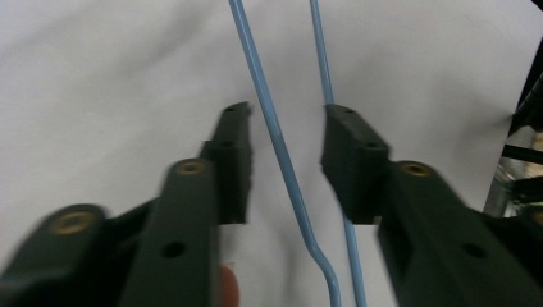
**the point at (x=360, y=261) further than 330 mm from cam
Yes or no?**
No

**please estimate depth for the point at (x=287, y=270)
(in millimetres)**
127 mm

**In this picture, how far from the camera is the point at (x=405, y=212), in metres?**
0.07 m

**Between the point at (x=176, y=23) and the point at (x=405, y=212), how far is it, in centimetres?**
14 cm

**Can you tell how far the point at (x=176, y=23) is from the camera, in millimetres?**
143 mm

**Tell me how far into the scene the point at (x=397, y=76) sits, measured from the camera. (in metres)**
0.19 m

